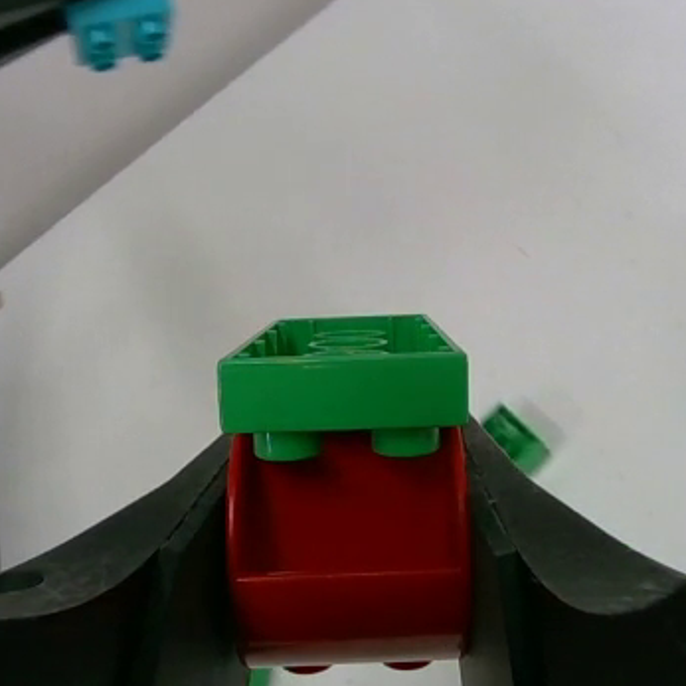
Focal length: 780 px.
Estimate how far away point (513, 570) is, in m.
0.076
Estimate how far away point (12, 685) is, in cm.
5.0
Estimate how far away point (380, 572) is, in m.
0.103
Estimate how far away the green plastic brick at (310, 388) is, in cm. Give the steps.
Actual span ≈ 3.2 cm
Endpoints: (220, 391), (467, 383)
Apparent span = √((467 − 220)² + (391 − 383)²) = 247 px
Distance from the camera = focal length × actual span ÷ apparent span = 780 × 3.2 ÷ 247 = 10.1 cm
